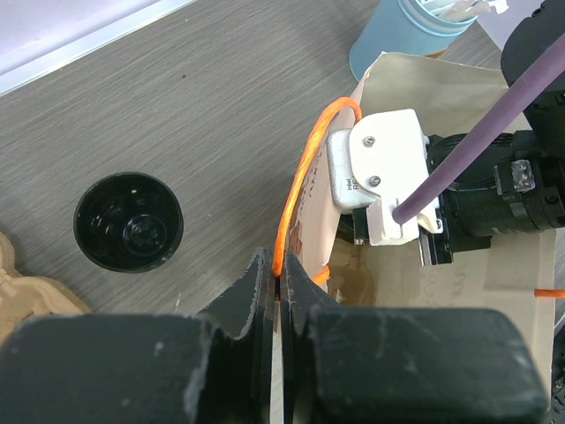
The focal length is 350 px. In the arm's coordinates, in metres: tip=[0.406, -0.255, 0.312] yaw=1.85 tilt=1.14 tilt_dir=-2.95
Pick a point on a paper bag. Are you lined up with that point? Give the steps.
Paper bag: pixel (450, 96)
Where the gripper would land if lowered vertically: (232, 287)
Gap right in the picture ≈ 0.140 m
Gap up in the picture ≈ 0.127 m
Picture right, in the arm's axes = (cos(yaw), sin(yaw)) = (cos(1.85), sin(1.85)) = (-0.276, 0.961)
Picture up, in the arm's axes = (-sin(yaw), cos(yaw)) = (-0.961, -0.276)
Move = gap right × picture right + gap up × picture up = 0.140 × (-0.276, 0.961) + 0.127 × (-0.961, -0.276) = (-0.161, 0.099) m
Goal = tip + move = (0.406, -0.255) + (-0.161, 0.099) = (0.245, -0.156) m
Length of the move = √((-0.161)² + 0.099²) = 0.189 m
Lined up (within 0.02 m)? 0.189 ≥ 0.02, so no
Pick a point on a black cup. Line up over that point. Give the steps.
Black cup: pixel (128, 215)
Where the gripper would land if lowered vertically: (232, 287)
Gap right in the picture ≈ -0.117 m
Gap up in the picture ≈ 0.073 m
Picture right, in the arm's axes = (cos(yaw), sin(yaw)) = (cos(1.85), sin(1.85)) = (-0.276, 0.961)
Picture up, in the arm's axes = (-sin(yaw), cos(yaw)) = (-0.961, -0.276)
Move = gap right × picture right + gap up × picture up = -0.117 × (-0.276, 0.961) + 0.073 × (-0.961, -0.276) = (-0.038, -0.133) m
Goal = tip + move = (0.406, -0.255) + (-0.038, -0.133) = (0.368, -0.388) m
Length of the move = √((-0.038)² + (-0.133)²) = 0.138 m
Lined up already (within 0.02 m)? 0.138 ≥ 0.02, so no
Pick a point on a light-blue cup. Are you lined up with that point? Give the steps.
Light-blue cup: pixel (401, 26)
Where the gripper would land if lowered vertically: (232, 287)
Gap right in the picture ≈ 0.183 m
Gap up in the picture ≈ 0.301 m
Picture right, in the arm's axes = (cos(yaw), sin(yaw)) = (cos(1.85), sin(1.85)) = (-0.276, 0.961)
Picture up, in the arm's axes = (-sin(yaw), cos(yaw)) = (-0.961, -0.276)
Move = gap right × picture right + gap up × picture up = 0.183 × (-0.276, 0.961) + 0.301 × (-0.961, -0.276) = (-0.340, 0.093) m
Goal = tip + move = (0.406, -0.255) + (-0.340, 0.093) = (0.066, -0.162) m
Length of the move = √((-0.340)² + 0.093²) = 0.352 m
Lined up (within 0.02 m)? 0.352 ≥ 0.02, so no
